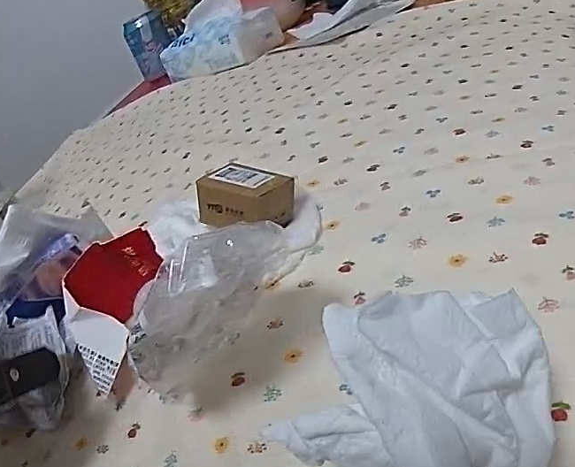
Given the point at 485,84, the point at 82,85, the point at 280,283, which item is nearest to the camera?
the point at 280,283

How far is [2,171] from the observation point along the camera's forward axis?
1571 mm

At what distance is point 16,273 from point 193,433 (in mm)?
149

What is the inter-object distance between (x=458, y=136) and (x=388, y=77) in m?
0.146

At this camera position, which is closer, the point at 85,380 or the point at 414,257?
the point at 414,257

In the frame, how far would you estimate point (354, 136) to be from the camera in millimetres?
368

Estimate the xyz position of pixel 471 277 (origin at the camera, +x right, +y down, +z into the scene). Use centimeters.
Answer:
(7.6, 1.7, 21.6)

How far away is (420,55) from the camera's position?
0.463m

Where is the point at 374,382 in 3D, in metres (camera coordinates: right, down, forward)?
(0.024, 0.041, 0.145)

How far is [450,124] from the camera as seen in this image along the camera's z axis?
0.334 m

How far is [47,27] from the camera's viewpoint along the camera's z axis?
1.235 meters

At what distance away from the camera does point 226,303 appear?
190mm

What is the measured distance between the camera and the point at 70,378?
28.7 centimetres

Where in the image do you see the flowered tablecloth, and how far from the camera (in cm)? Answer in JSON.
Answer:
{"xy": [486, 116], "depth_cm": 32.7}

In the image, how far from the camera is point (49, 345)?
0.893ft

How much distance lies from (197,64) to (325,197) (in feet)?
1.435

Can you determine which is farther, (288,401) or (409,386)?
(288,401)

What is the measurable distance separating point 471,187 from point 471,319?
127 mm

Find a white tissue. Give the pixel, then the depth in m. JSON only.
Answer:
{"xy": [441, 381], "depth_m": 0.140}
